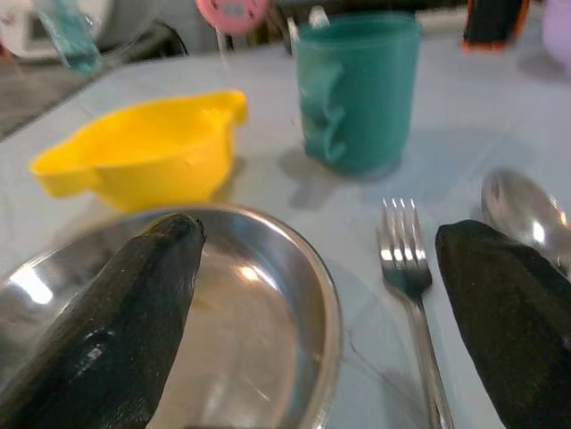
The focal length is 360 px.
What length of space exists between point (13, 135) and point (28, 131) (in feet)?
0.057

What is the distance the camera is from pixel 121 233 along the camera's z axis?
0.194 meters

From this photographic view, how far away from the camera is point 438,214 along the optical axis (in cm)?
21.1

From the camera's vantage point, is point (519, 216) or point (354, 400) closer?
point (354, 400)

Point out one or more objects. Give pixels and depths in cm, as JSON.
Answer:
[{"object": "fork", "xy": [406, 269], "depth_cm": 17.1}]

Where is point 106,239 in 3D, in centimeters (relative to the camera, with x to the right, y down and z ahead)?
(-9.4, 1.6, 19.2)

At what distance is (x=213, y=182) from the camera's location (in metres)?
0.231

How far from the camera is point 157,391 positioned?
6.9cm

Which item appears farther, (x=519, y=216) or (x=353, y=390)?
(x=519, y=216)

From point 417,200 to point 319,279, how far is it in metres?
0.111

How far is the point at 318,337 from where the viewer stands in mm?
135

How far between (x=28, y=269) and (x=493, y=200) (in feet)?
0.784

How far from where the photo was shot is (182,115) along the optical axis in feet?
0.919

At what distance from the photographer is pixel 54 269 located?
180mm

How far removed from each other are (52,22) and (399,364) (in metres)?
0.758

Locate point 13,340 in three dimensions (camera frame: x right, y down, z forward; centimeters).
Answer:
(-11.8, 5.7, 15.9)

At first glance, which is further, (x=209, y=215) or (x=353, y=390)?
(x=209, y=215)

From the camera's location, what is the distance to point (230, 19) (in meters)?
0.577
